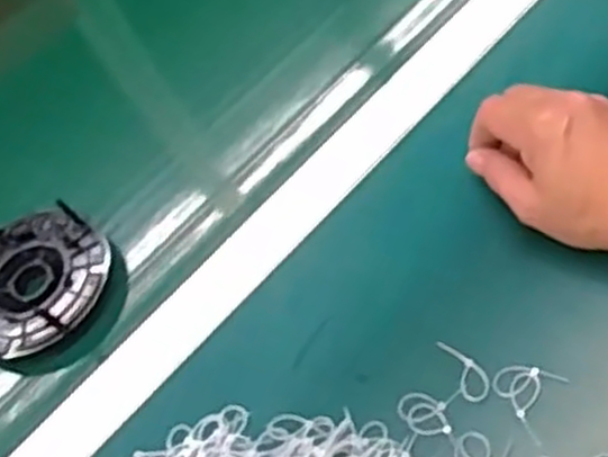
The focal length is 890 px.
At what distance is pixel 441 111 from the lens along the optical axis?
0.57 meters

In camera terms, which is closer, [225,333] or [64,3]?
[225,333]

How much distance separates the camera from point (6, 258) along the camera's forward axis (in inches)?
23.65

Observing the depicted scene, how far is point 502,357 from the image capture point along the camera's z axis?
47.6 centimetres

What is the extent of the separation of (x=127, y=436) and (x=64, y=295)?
0.354 ft

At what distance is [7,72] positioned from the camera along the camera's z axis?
0.84 metres

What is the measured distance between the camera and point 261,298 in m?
0.55

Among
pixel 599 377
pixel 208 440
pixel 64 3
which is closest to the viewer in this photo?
pixel 599 377

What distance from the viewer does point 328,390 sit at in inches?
19.70

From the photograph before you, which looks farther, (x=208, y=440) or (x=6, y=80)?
(x=6, y=80)

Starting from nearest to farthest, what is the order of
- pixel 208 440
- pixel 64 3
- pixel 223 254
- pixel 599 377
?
pixel 599 377
pixel 208 440
pixel 223 254
pixel 64 3

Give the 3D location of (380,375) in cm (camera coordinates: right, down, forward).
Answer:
(4.3, 8.2, 49.6)

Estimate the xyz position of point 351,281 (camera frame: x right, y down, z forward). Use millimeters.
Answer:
(29, 32, 536)

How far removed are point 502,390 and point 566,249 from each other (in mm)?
89

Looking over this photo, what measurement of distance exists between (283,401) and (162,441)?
70mm

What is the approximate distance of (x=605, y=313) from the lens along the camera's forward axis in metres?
0.47

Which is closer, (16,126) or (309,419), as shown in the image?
(309,419)

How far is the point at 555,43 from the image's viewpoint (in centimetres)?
57.9

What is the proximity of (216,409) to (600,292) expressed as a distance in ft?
0.74

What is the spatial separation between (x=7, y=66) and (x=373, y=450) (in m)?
0.55

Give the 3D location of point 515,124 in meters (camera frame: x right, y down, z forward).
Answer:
(0.116, -0.057, 0.476)

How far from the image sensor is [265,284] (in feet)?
1.82

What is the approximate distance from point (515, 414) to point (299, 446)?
0.12 meters
